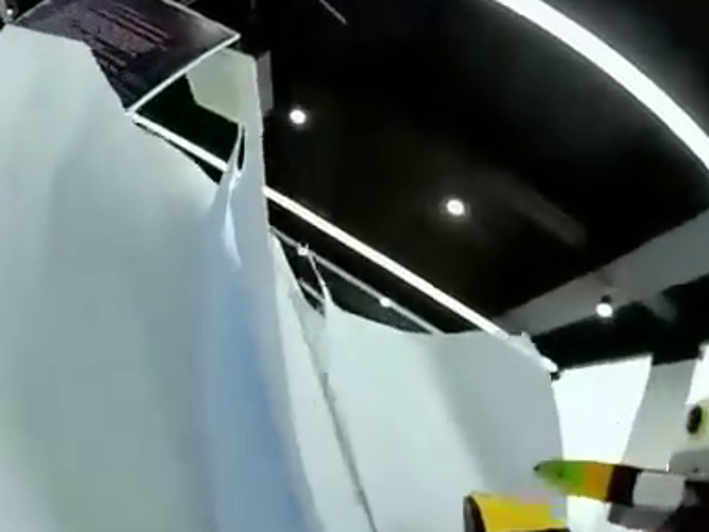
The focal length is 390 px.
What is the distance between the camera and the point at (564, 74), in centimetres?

178 cm

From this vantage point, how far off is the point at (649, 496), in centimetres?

15 cm

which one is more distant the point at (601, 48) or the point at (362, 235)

the point at (362, 235)

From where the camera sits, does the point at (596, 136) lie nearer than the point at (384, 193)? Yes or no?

yes

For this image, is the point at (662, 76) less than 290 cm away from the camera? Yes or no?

yes

